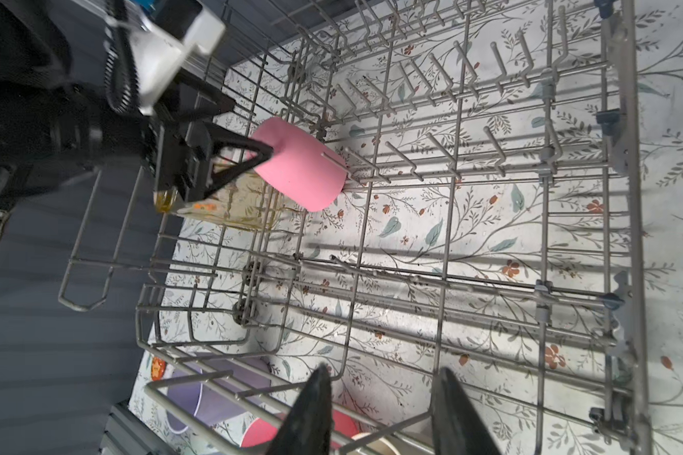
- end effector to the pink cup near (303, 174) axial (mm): 295
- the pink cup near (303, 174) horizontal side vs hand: left
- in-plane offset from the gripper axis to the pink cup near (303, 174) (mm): 85 to the left, then 72 down
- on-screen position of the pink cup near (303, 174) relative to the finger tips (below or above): above
